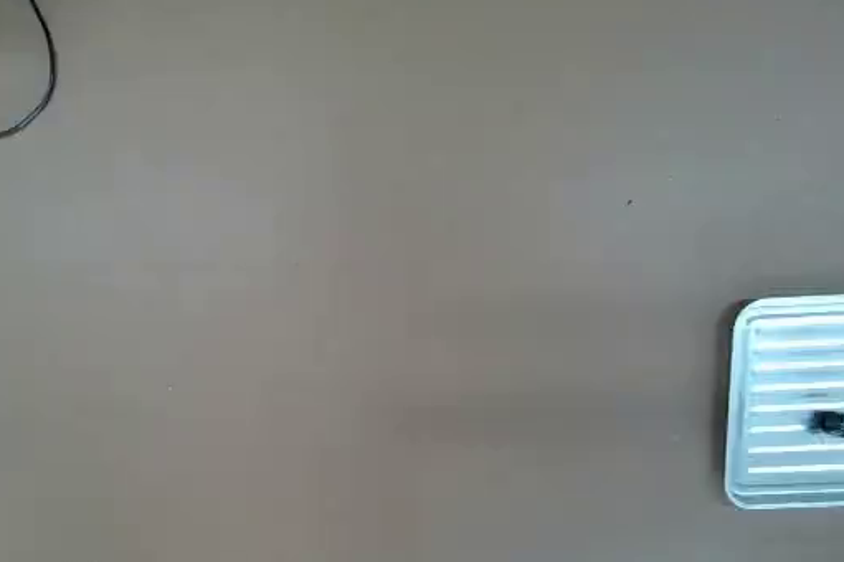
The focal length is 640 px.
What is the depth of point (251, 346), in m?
0.600
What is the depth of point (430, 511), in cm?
62.2
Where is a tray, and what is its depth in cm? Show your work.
Position in the image: (772, 349)
Endpoints: (787, 296), (787, 508)
Size in pixels = 508 − 296 = 212 px
True size ≈ 19.9 cm
Depth = focal length × true size ÷ size in pixels = 640 × 19.9 ÷ 212 = 60.1 cm
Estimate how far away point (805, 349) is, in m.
0.583
